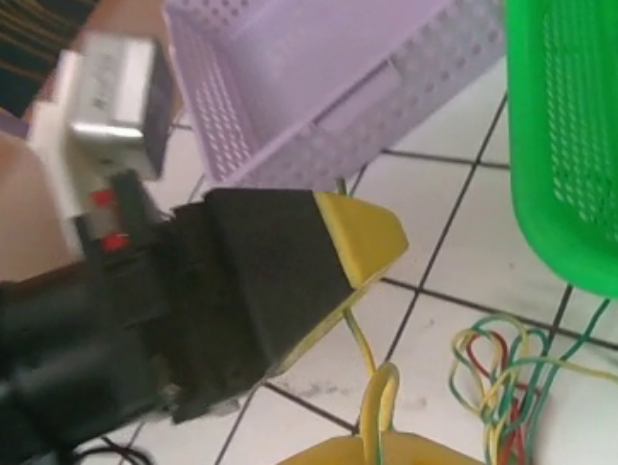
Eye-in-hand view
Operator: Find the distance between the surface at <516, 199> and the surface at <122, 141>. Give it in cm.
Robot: Roughly 18.4 cm.
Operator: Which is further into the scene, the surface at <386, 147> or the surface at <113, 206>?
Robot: The surface at <386, 147>.
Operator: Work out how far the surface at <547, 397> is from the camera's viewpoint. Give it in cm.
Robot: Roughly 36.2 cm.
